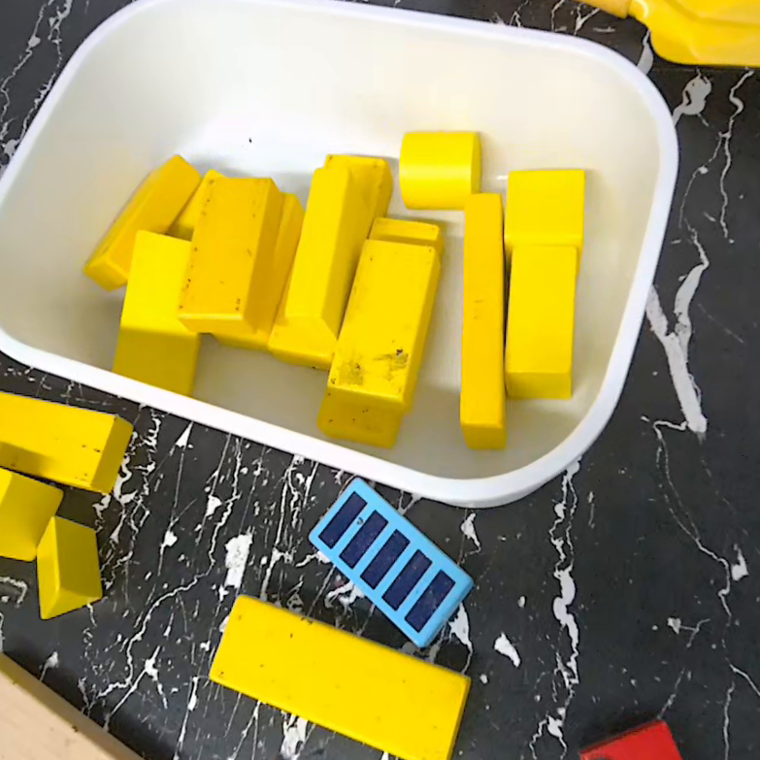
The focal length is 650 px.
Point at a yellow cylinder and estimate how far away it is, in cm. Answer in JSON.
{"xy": [437, 156], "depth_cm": 26.9}
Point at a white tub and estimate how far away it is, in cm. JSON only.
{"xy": [243, 80], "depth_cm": 29.8}
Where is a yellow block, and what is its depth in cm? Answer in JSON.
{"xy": [365, 690], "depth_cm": 22.7}
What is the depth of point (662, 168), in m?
0.211
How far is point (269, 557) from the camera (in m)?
0.261
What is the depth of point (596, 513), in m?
0.247
